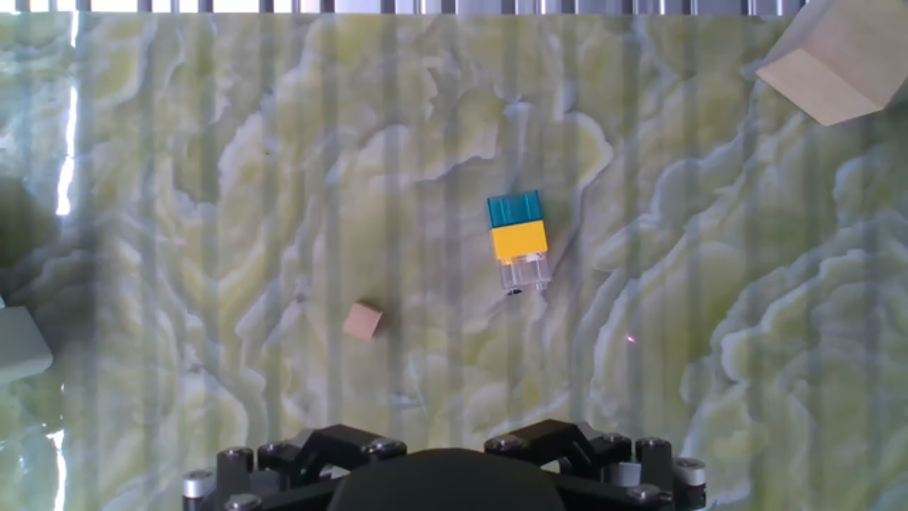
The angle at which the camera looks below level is 89 deg.
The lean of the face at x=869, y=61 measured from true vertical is 88 deg.
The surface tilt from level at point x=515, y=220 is 35 deg.
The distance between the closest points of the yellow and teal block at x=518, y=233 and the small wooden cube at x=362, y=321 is 7.9 cm.
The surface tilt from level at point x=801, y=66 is 87 deg.
